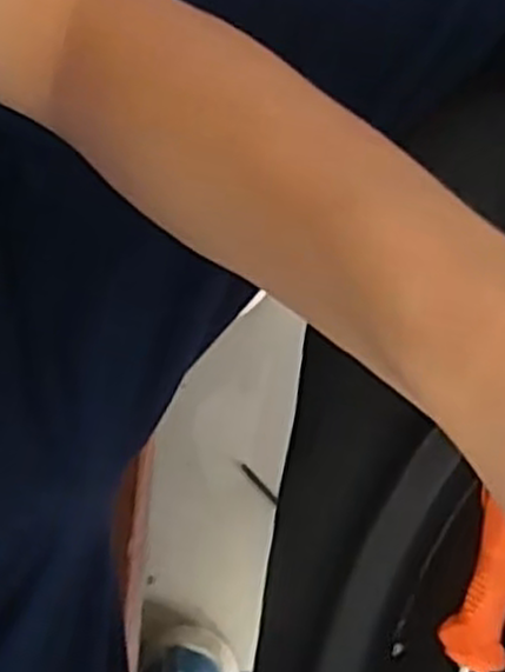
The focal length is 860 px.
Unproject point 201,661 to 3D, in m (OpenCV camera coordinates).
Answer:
(-0.040, 0.249, 0.736)

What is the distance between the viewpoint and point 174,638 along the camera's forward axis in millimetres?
752

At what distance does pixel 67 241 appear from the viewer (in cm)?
43.1

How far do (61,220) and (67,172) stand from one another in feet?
0.08

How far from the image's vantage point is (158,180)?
10.72 inches

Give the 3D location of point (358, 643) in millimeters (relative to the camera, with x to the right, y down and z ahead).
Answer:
(43, 120, 376)

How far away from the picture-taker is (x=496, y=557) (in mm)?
348

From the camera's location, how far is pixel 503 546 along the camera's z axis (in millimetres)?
348

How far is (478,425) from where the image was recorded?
0.16 metres

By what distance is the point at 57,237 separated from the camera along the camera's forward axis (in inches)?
16.92

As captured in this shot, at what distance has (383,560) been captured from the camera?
370 millimetres

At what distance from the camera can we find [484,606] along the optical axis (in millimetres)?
345

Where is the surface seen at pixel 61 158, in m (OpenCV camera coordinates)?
(-0.095, -0.089, 0.419)
